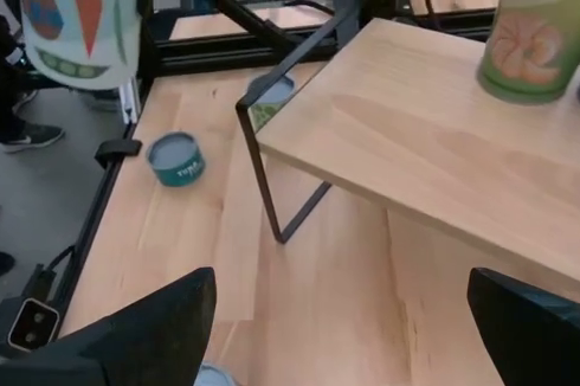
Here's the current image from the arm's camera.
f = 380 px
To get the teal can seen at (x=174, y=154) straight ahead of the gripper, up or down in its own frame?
Down
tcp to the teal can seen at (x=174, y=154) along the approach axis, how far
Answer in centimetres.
36.0cm
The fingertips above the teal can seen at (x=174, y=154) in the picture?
No
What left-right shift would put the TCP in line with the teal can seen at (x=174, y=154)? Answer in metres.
Left 0.177m
